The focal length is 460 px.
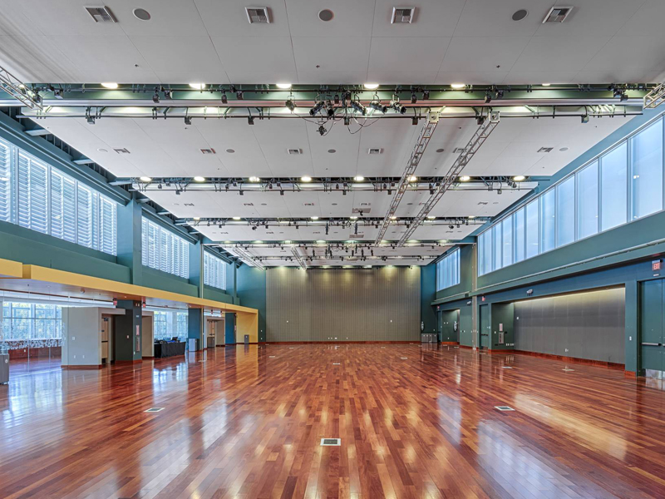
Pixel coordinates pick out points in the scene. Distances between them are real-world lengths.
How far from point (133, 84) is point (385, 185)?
8728 mm

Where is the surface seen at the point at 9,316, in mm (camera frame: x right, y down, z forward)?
(-14864, 3080, 21375)

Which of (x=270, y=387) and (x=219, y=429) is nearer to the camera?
(x=219, y=429)

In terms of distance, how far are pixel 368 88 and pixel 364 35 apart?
229 centimetres

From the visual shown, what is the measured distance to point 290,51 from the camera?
7574mm

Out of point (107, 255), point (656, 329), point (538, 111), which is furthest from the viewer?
point (107, 255)

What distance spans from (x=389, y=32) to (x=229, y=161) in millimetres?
6960

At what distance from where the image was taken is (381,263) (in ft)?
118

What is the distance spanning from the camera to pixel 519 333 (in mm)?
23719

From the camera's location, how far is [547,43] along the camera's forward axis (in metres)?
7.39

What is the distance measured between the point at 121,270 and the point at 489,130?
14.1 meters

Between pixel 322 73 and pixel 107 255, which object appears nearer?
pixel 322 73

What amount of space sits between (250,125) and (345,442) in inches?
286

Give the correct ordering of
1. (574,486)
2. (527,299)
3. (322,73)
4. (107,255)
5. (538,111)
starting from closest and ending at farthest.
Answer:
(574,486) < (322,73) < (538,111) < (107,255) < (527,299)

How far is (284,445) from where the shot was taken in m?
5.68

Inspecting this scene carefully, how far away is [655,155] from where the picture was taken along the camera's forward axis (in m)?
11.9

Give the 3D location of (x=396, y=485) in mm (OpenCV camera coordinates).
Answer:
(584, 2165, 4266)

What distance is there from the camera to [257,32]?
7.06 metres

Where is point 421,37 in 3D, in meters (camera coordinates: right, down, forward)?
(1.37, -3.28, 7.17)

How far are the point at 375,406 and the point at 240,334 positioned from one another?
30.9 metres

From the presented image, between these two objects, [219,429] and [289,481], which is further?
[219,429]

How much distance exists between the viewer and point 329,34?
709 cm

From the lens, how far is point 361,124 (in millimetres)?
10453
